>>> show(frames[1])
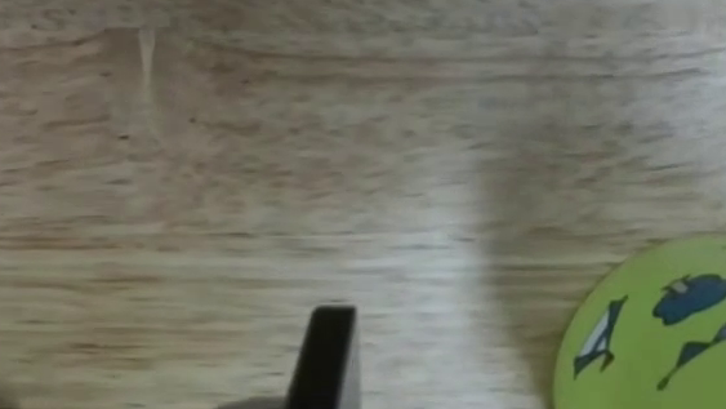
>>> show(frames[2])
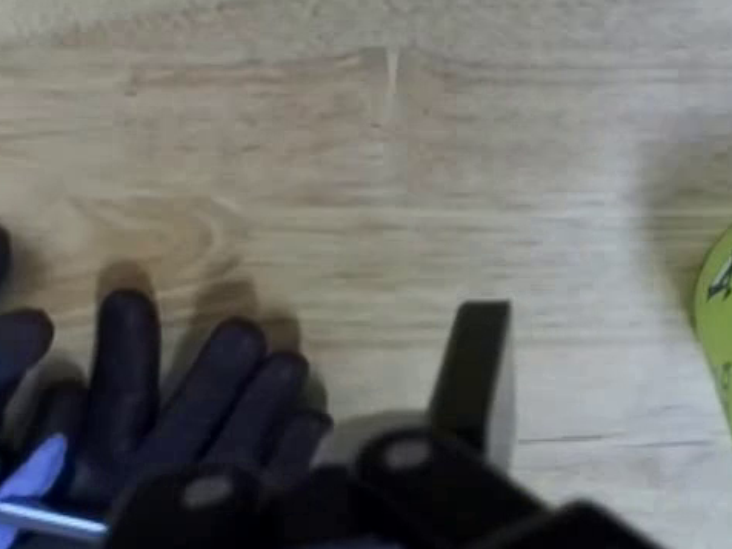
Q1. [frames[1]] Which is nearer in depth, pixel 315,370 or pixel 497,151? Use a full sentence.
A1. Of pixel 315,370 and pixel 497,151, the shallower in depth is pixel 315,370.

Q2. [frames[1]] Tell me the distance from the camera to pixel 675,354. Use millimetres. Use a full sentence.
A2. The range from the camera to pixel 675,354 is 185 mm.

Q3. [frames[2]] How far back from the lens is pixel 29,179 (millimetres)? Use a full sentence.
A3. The estimated depth of pixel 29,179 from the camera is 405 mm.

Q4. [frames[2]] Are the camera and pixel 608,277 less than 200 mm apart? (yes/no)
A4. no

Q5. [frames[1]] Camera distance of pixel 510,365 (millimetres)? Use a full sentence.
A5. In camera coordinates, pixel 510,365 has a depth of 253 mm.

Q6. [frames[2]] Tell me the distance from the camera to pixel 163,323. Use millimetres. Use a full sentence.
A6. The distance from the camera to pixel 163,323 is 420 mm.

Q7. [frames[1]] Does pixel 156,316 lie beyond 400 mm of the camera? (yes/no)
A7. no

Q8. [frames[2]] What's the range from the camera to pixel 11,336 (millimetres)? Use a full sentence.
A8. The scene depth at pixel 11,336 is 386 mm.

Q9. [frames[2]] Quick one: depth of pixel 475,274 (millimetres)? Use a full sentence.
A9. From the lens, pixel 475,274 is about 399 mm away.

